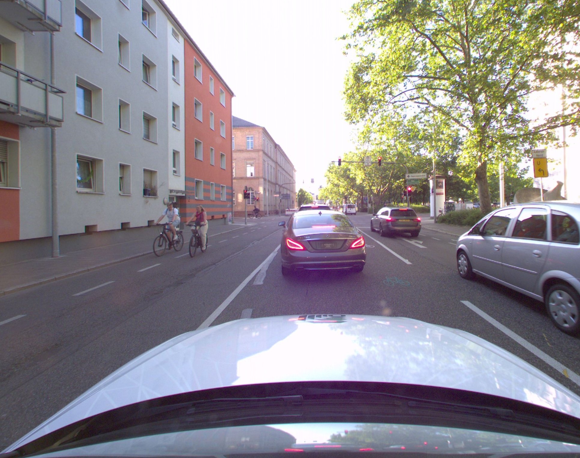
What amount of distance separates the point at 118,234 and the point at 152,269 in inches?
251

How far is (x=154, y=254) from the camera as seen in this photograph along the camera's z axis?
11.1 meters

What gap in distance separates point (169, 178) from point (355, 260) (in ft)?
47.0

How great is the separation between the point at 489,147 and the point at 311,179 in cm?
3303

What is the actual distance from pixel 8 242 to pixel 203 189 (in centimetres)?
1305

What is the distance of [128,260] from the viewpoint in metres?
10.0

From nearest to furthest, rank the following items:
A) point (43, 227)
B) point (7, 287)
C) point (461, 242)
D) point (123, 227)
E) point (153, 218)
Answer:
point (461, 242)
point (7, 287)
point (43, 227)
point (123, 227)
point (153, 218)

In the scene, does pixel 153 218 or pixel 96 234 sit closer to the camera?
pixel 96 234

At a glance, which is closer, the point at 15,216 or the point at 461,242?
the point at 461,242

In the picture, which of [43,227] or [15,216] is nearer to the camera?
[15,216]

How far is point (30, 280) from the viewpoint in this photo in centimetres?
730

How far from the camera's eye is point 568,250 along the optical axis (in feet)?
10.5

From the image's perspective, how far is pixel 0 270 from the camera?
27.0ft

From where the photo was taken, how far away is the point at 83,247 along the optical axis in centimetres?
1149

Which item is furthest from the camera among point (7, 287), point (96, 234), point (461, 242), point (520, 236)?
point (96, 234)

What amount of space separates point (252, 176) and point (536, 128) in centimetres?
3611

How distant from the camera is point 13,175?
898 centimetres

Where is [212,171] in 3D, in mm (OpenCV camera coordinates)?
(-5960, -4460, 23154)

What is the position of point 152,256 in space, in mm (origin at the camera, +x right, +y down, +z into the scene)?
(-4624, 873, 10627)

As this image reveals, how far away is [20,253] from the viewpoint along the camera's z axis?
931 centimetres

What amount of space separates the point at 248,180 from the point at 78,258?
36.1 m

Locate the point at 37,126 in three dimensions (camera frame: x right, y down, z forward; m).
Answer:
(-7.20, -2.95, 8.93)

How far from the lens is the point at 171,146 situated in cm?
1724
